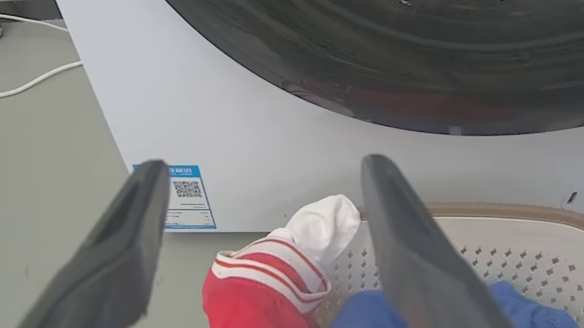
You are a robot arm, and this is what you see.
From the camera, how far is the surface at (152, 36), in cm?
37.3 cm
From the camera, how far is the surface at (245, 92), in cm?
40.9 cm
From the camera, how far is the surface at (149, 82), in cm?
40.7 cm
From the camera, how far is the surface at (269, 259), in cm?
37.8 cm
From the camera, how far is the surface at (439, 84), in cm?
33.7 cm
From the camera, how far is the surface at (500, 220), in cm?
42.0 cm
